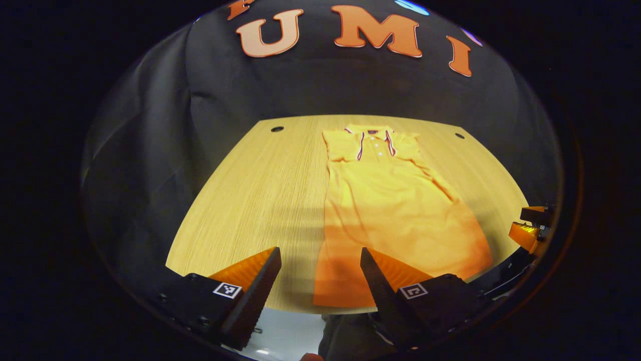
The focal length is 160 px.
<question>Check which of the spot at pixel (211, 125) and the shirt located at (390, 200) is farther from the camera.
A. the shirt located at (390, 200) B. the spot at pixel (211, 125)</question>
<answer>B.</answer>
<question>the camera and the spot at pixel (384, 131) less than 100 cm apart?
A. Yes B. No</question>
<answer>A.</answer>
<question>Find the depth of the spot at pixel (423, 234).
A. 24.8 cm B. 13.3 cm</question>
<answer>A.</answer>
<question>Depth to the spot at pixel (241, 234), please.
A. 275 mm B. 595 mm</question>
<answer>A.</answer>
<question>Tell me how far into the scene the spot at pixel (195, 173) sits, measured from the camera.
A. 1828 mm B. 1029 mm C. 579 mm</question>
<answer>C.</answer>
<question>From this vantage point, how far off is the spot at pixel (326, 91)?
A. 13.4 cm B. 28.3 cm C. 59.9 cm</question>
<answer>C.</answer>
